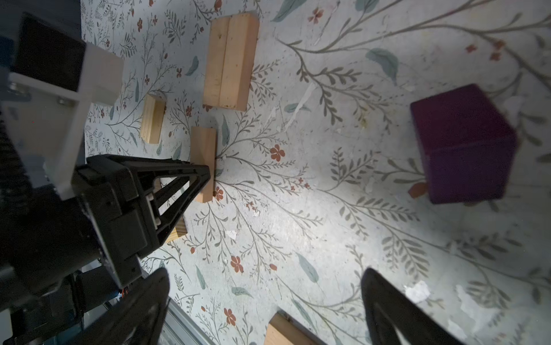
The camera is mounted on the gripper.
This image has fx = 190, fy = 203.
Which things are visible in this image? Robotic gripper, wooden blocks, purple block, floral-patterned surface.
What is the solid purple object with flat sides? A purple block.
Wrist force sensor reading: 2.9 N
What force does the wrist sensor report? 2.9 N.
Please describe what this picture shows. A black robotic gripper is positioned near several wooden blocks on a surface with a floral pattern, with a purple block lying on the other side.
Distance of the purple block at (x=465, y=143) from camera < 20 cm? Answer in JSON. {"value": true}
